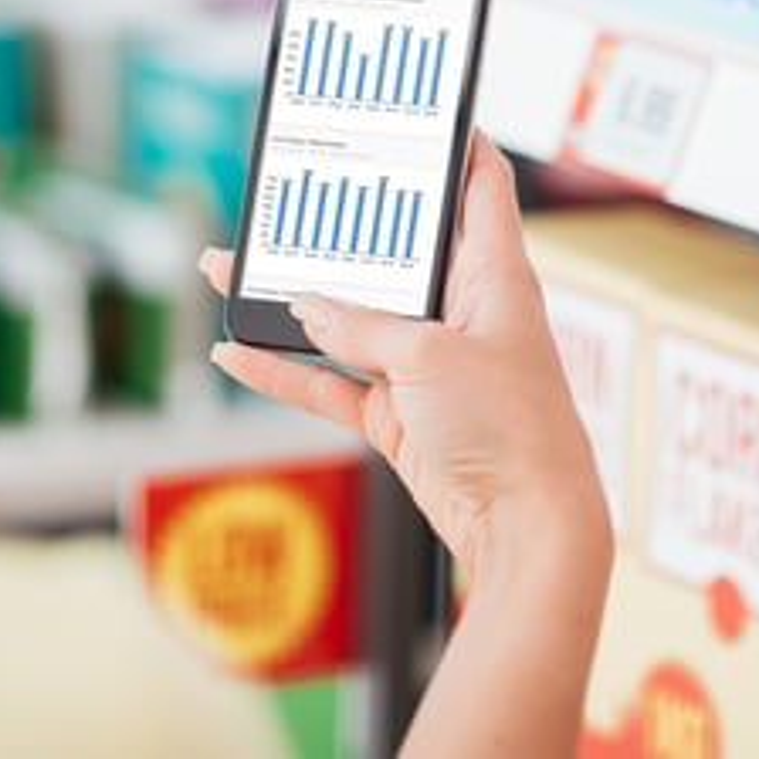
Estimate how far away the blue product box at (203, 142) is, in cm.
313.3
